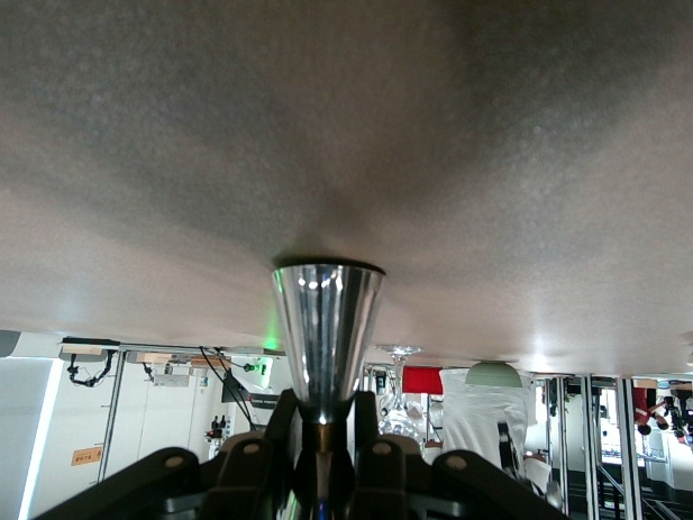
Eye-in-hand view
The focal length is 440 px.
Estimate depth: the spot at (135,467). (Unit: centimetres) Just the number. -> 10.8
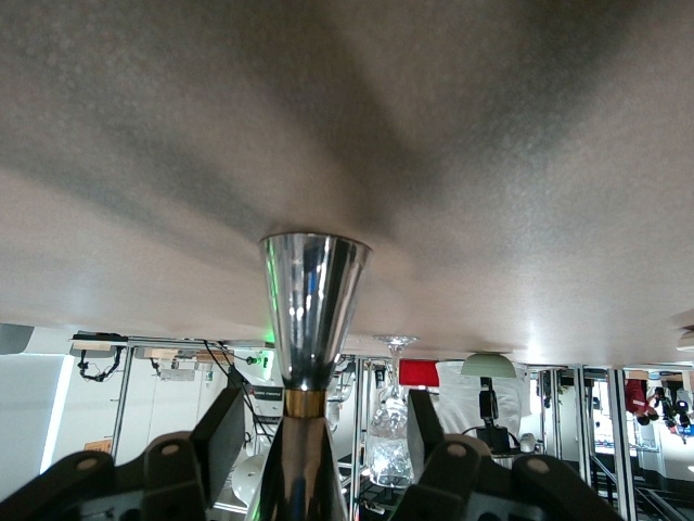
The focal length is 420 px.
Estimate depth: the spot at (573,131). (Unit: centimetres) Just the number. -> 7.0
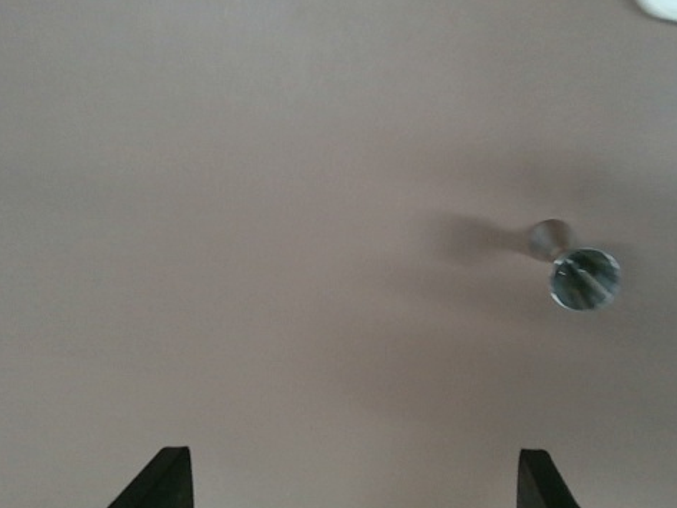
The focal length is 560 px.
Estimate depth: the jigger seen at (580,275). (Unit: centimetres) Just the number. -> 38.0
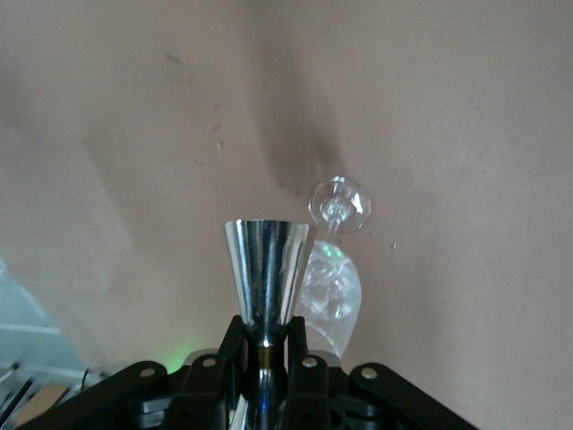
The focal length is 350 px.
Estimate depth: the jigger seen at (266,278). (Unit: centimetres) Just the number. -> 13.4
